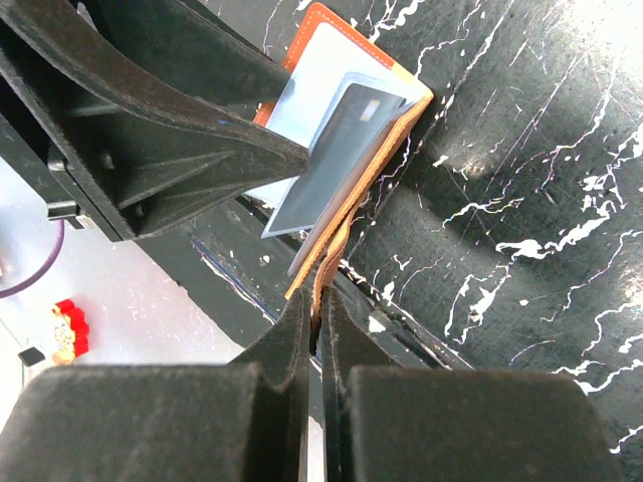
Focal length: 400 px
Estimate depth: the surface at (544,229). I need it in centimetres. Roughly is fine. Its depth is about 19 centimetres.
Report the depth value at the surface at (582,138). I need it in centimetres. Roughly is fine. Roughly 17 centimetres from the viewpoint.
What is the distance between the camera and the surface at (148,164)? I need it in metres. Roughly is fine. Maybe 0.14 metres.
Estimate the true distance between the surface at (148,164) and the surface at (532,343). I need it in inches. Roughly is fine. Estimated: 8 inches.
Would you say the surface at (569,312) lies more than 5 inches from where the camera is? yes
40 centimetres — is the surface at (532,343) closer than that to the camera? yes
